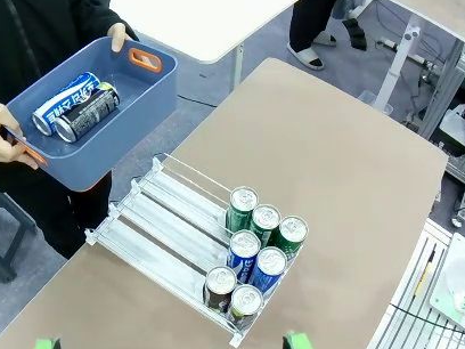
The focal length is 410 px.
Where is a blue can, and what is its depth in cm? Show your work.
Position in the image: (269, 269)
Opposite edges: (255, 264), (280, 276)
Apparent size = sqrt((280 - 255)**2 + (276 - 264)**2) = 28 px
True size ~ 4.6 cm
Depth = focal length * true size / apparent size = 410 * 4.6 / 28 = 67.4 cm
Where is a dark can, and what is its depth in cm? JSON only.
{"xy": [79, 121], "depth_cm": 65.8}
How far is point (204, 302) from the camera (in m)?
0.770
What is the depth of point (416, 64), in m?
2.441
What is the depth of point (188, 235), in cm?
84.7
